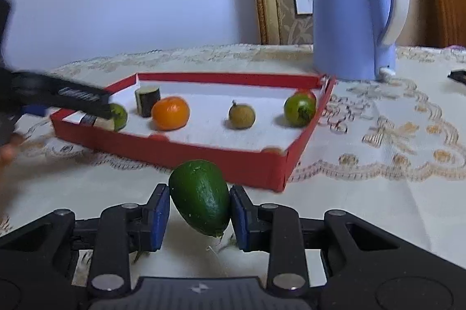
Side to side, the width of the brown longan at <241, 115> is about 2.9 cm.
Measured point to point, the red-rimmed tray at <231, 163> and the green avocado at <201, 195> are 10.6 cm apart.
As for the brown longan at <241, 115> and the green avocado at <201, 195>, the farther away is the brown longan.
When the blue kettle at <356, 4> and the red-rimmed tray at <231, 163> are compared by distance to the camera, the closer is the red-rimmed tray.
